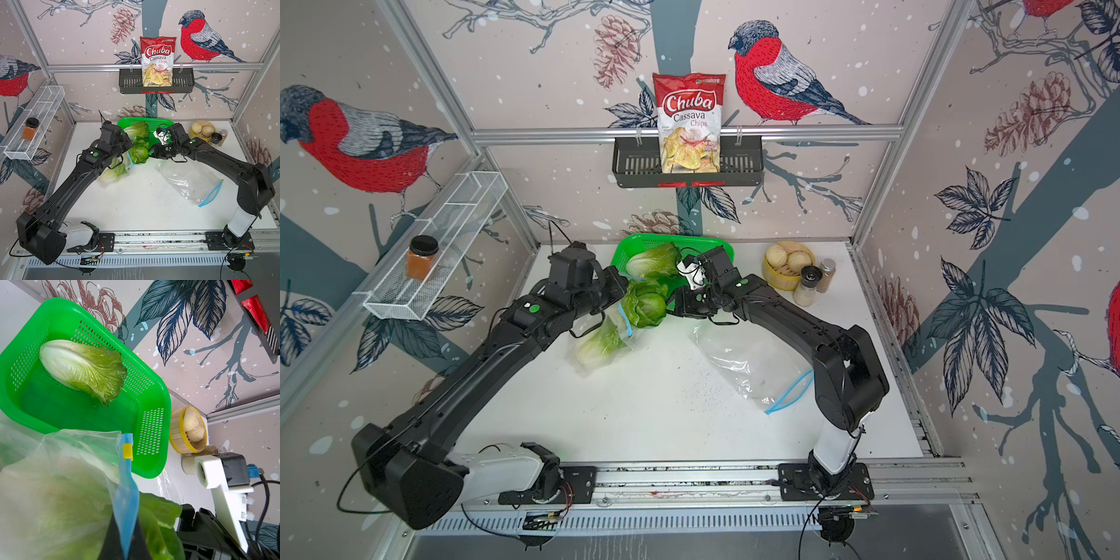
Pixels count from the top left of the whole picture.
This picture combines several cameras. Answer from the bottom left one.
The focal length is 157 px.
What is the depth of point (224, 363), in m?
0.575
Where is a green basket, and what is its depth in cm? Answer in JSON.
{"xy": [3, 377], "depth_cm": 22.4}
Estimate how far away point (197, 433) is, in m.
0.583
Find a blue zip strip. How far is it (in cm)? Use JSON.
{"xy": [126, 505], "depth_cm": 8.5}
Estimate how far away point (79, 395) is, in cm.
39.3
